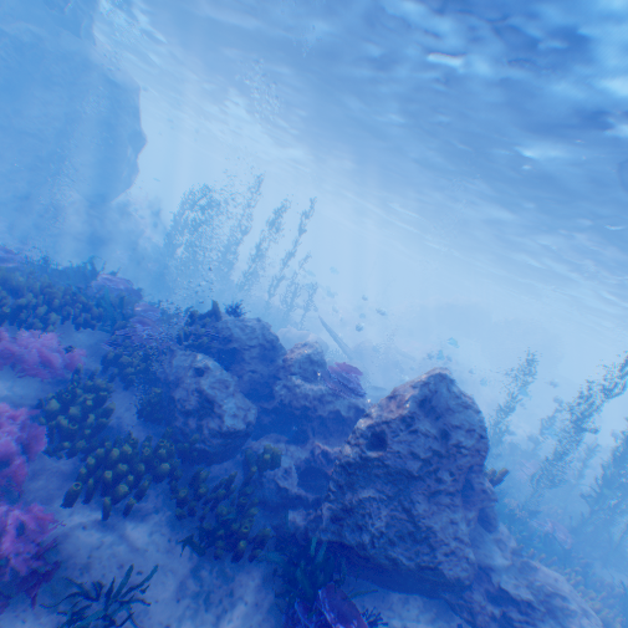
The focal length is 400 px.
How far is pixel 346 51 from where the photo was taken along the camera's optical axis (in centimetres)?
1504

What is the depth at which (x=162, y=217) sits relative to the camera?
142 feet

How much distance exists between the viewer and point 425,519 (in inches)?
261

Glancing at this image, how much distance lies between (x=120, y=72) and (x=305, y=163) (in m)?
17.6

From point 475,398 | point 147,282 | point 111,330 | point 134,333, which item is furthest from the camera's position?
point 475,398

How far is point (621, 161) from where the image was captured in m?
12.7

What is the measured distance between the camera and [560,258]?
26.0 meters

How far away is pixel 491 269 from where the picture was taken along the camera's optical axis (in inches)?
1640

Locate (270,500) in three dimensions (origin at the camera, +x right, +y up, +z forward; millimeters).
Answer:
(-876, -3841, 7976)

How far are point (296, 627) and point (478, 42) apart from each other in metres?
14.2

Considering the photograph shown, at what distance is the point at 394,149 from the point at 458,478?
1932 centimetres

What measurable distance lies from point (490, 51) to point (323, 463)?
463 inches

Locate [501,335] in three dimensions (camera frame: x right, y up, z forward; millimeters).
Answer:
(21173, -2468, 43538)

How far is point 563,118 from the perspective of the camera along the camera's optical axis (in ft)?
40.2

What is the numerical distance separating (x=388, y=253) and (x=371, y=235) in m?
14.6

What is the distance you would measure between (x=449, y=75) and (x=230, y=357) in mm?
11322

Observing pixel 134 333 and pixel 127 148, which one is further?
pixel 127 148

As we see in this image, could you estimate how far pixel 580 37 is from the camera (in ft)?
30.3

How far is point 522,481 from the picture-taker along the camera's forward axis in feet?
55.2

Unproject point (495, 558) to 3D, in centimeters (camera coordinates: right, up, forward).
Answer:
(377, -509, 773)

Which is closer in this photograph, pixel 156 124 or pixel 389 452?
pixel 389 452

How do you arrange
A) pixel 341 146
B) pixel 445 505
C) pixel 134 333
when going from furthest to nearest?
pixel 341 146 → pixel 134 333 → pixel 445 505

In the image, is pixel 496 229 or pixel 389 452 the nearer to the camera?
pixel 389 452
